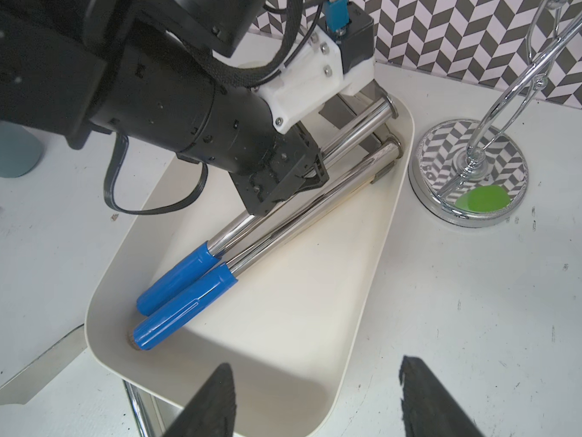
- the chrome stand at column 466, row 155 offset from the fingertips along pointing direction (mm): 310
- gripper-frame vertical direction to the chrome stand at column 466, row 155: down
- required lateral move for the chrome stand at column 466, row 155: right
